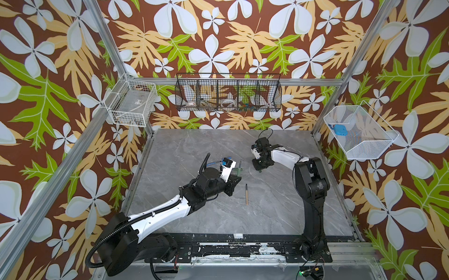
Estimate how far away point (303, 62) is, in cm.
88.1
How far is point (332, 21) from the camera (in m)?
0.751
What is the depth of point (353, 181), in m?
0.889
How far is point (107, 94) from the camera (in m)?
0.800
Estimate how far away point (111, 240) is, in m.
0.440
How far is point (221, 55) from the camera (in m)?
0.856
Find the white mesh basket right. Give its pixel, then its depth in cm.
(362, 134), 82.4 cm
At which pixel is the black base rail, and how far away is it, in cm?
(194, 248), 77.2 cm
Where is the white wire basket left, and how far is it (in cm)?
(131, 103), 87.4 cm
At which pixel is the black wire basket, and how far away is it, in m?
(198, 92), 0.986 m
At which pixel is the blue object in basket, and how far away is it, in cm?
(340, 130), 87.2 cm
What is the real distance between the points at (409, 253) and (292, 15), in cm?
101.5
